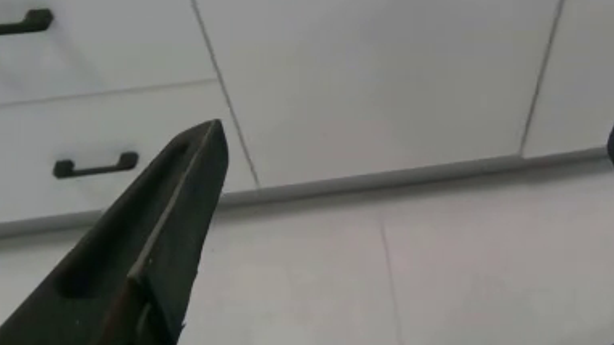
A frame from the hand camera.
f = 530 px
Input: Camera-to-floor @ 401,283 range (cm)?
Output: 77.6 centimetres, roughly.
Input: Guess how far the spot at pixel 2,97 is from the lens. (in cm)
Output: Maybe 62.7 centimetres.
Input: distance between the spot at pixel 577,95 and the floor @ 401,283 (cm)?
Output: roughly 36.4 centimetres
